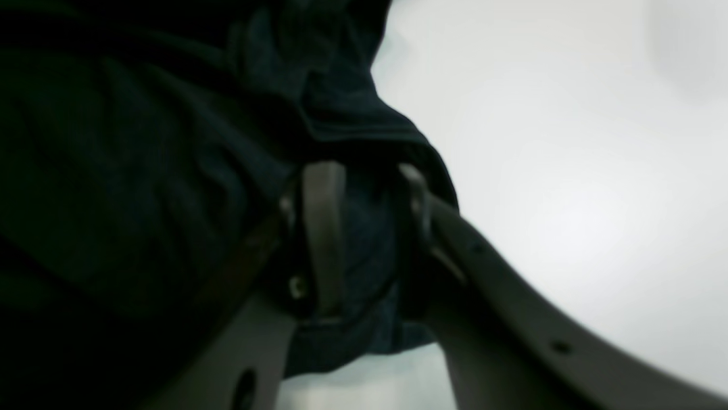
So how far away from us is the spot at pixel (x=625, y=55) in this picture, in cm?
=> ~21 cm
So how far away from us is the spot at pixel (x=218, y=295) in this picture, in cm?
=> ~7 cm
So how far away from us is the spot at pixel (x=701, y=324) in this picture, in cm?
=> ~18 cm
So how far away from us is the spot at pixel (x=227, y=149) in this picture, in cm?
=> ~14 cm
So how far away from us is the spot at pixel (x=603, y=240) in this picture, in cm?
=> ~18 cm
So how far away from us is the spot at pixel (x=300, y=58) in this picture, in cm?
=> ~15 cm
